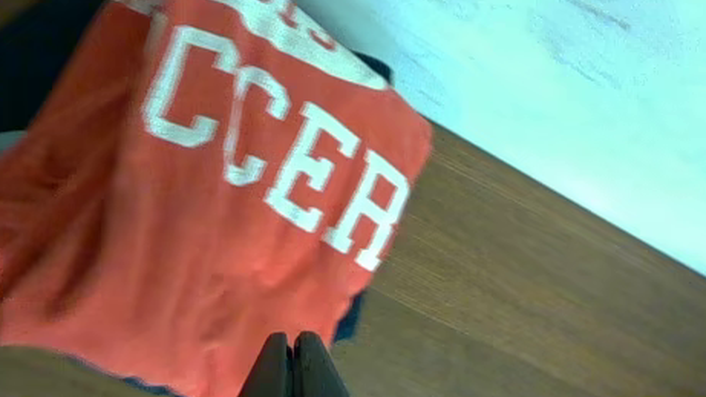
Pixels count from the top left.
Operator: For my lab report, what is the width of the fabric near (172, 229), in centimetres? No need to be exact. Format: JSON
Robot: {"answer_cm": 18}
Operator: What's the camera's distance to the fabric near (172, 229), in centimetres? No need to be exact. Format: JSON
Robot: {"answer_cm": 22}
